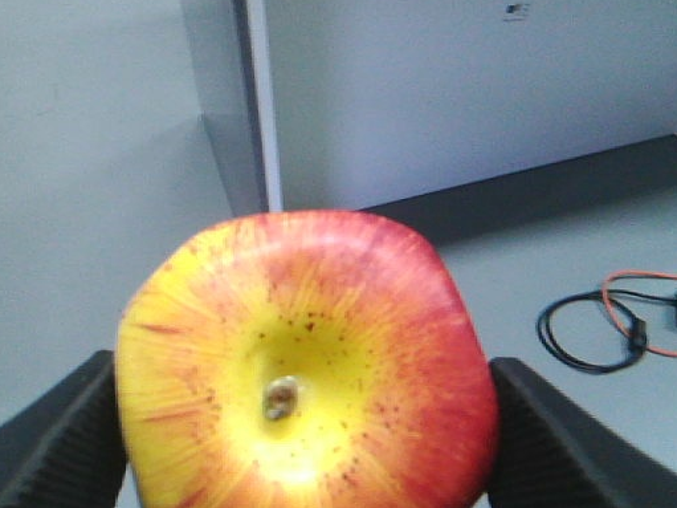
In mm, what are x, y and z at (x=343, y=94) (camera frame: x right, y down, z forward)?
(10, -307, 1259)

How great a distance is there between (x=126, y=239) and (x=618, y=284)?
1.068 metres

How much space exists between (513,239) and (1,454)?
57.69 inches

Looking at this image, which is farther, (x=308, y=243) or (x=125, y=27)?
(x=125, y=27)

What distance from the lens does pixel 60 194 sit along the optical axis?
60.94 inches

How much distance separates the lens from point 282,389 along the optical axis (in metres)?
0.102

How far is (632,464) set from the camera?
3.36 inches

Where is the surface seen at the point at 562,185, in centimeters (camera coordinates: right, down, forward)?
(53.3, -16.5, 159.0)

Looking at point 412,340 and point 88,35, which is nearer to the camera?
point 412,340

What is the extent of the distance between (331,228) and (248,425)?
0.035m

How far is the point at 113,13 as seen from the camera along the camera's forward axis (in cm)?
205.0

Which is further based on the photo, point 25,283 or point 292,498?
point 25,283

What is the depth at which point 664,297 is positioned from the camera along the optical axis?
1388 millimetres

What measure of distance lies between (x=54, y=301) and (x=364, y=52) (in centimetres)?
80.8

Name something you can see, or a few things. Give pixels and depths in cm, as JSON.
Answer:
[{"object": "apple", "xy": [304, 391], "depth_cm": 10.3}]

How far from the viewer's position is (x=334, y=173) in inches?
55.69

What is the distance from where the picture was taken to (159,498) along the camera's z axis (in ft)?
0.323

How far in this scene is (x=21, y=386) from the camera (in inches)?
48.37
